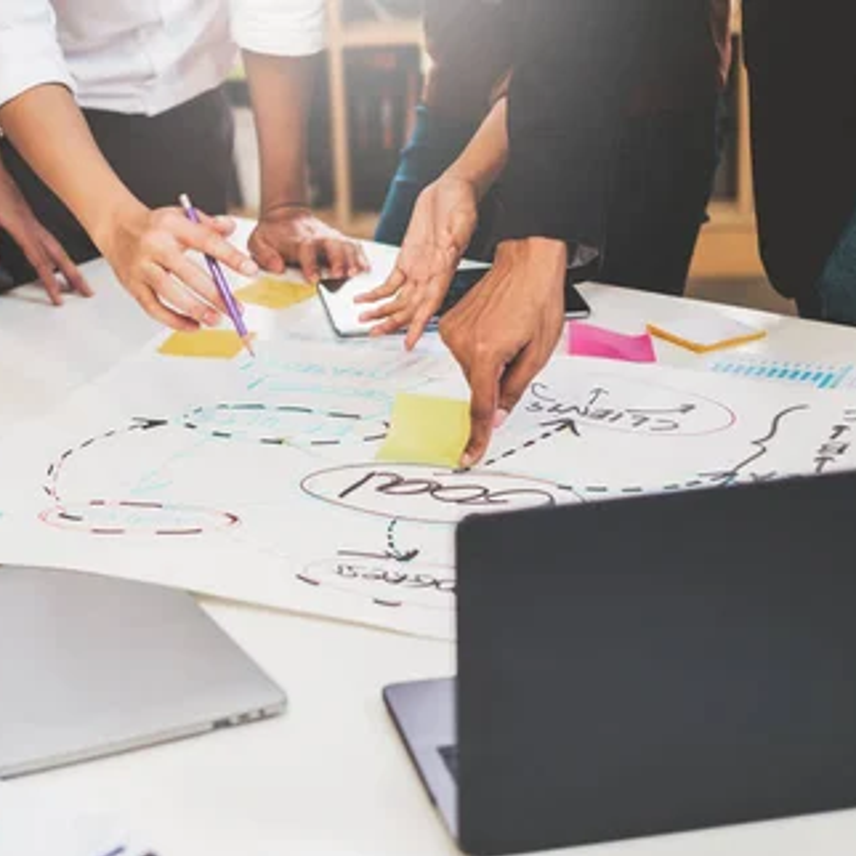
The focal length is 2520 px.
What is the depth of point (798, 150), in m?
2.364
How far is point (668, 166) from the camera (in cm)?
253.0
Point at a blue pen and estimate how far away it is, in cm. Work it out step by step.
Location: (221, 283)
Edges: (182, 195), (256, 357)
Apparent size = √((256 − 182)² + (357 − 195)²) = 178 px
Physical size ≈ 14.2 cm
Distance = focal length × physical size ÷ apparent size = 2520 × 14.2 ÷ 178 = 201.0 cm
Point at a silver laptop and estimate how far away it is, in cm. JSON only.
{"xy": [62, 668], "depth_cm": 162.0}
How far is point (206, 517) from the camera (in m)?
1.819
